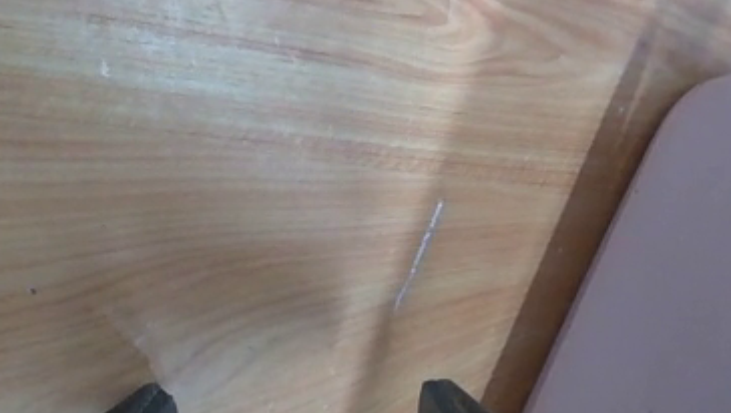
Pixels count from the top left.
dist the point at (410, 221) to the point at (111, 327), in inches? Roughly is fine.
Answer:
2 in or so.
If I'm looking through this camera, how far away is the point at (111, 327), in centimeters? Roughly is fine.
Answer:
It's about 14 cm away.
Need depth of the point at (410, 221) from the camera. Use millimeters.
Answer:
Its depth is about 164 mm.
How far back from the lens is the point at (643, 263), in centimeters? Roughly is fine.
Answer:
Depth: 16 cm.
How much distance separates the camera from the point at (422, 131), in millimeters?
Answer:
The camera is 157 mm from the point at (422, 131).
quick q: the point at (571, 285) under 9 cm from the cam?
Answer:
no
